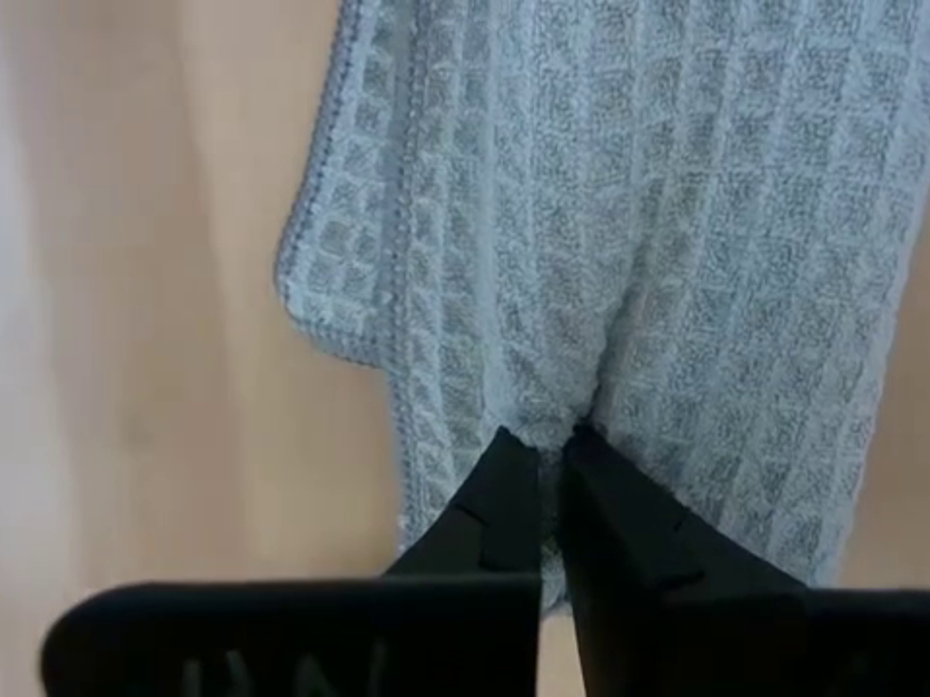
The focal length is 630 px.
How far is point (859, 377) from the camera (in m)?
0.10
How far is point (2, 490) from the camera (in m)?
0.15
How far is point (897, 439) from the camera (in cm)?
10.7
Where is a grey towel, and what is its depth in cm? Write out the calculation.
Pixel: (653, 251)
Edge pixels: (282, 242), (901, 291)
Size in the image = √((901 - 282)² + (291 - 242)²) = 621 px
True size ≈ 10.8 cm
Depth = focal length · true size / size in the image = 630 · 10.8 / 621 = 11.0 cm
